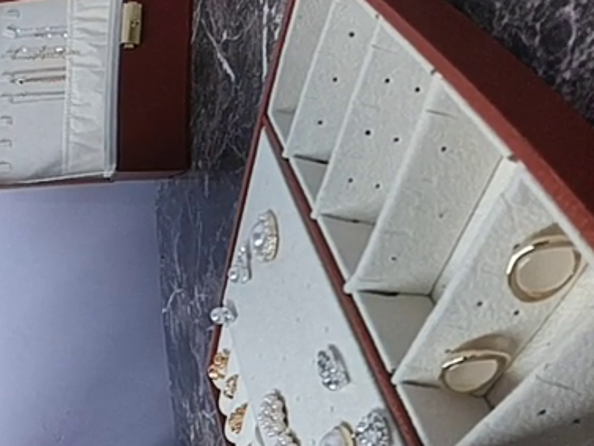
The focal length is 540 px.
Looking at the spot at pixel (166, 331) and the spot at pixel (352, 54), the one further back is the spot at pixel (166, 331).
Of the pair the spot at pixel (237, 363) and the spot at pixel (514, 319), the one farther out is the spot at pixel (237, 363).
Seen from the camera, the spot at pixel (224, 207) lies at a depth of 12 inches.
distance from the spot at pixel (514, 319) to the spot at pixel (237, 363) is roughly 6 inches
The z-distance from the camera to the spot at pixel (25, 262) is 24 inches.
